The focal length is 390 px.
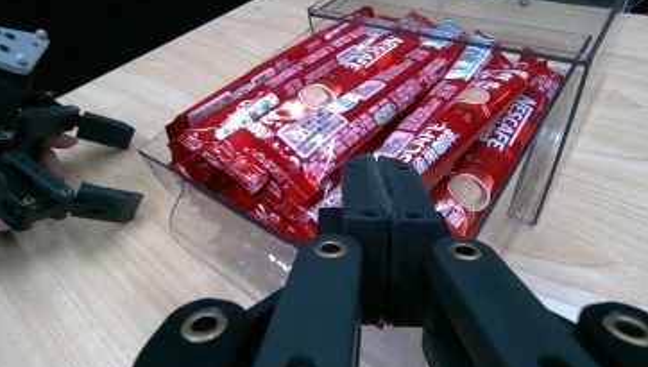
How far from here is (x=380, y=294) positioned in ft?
0.277

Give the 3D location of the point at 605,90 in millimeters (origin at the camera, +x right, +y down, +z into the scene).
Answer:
(238, -79, 313)

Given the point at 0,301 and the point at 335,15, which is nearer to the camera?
the point at 335,15

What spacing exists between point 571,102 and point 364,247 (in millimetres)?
142

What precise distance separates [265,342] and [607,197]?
0.263 metres

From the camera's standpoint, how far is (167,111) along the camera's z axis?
1.295ft

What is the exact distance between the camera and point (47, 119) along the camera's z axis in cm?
29.6

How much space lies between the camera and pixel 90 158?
1.183 feet

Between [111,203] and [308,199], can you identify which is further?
[111,203]

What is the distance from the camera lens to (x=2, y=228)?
0.906 feet

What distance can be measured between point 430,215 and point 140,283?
226mm

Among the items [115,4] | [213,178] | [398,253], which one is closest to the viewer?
[398,253]

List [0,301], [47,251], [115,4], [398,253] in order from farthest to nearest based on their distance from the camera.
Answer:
[115,4], [47,251], [0,301], [398,253]

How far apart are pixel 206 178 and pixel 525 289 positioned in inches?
5.51

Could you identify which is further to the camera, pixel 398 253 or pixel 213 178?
pixel 213 178

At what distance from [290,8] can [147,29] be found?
23.40 inches

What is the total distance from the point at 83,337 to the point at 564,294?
27.0cm

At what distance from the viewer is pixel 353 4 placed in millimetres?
246

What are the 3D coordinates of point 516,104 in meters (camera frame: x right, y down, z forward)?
(0.084, -0.034, 0.164)

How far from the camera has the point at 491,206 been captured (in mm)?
142

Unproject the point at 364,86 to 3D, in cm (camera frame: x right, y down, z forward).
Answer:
(1.7, -4.1, 16.5)

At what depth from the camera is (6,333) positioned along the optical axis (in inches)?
9.51

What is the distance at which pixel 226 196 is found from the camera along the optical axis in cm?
17.0
